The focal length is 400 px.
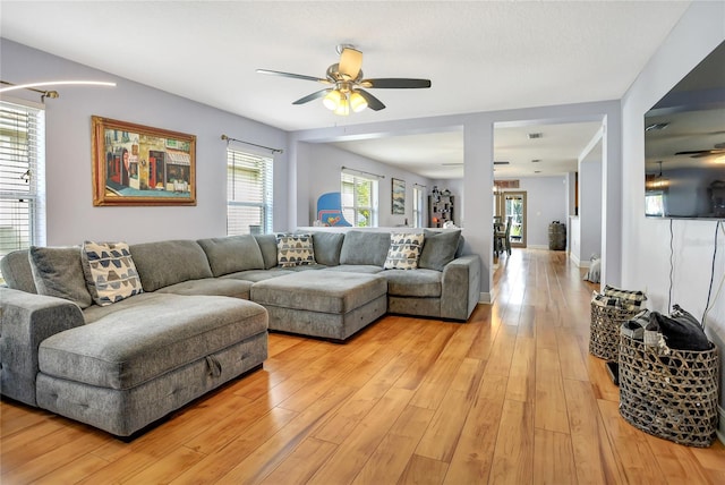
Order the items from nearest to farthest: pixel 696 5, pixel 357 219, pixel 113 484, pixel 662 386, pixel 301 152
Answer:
pixel 113 484 < pixel 662 386 < pixel 696 5 < pixel 301 152 < pixel 357 219

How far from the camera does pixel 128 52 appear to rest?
3.07m

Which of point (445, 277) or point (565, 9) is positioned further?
point (445, 277)

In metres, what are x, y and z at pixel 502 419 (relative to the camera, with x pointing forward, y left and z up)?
(2.07, -0.72, -0.91)

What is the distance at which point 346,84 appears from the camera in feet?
10.1

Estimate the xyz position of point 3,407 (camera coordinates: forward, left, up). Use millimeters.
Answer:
(2186, 1953, -898)

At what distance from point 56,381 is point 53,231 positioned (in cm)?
166

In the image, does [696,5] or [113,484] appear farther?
[696,5]

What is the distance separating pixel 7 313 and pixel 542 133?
6.37 m

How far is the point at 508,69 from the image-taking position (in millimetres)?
3416

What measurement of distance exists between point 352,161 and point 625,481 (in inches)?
276

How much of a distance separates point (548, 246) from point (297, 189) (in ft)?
29.4

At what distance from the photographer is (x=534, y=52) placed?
3.06 m

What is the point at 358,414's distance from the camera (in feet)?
6.97

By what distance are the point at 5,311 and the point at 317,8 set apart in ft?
7.91

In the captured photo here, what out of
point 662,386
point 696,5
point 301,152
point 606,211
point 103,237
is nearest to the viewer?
point 662,386

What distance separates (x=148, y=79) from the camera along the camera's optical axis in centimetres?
369

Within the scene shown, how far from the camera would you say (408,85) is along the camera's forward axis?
290 cm

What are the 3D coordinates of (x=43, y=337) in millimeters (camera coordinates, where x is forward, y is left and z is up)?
(2027, 1611, -478)

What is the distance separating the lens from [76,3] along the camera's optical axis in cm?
238

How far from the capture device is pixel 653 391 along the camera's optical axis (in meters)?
1.91

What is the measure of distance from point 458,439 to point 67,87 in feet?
12.4

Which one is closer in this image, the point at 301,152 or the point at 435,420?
the point at 435,420
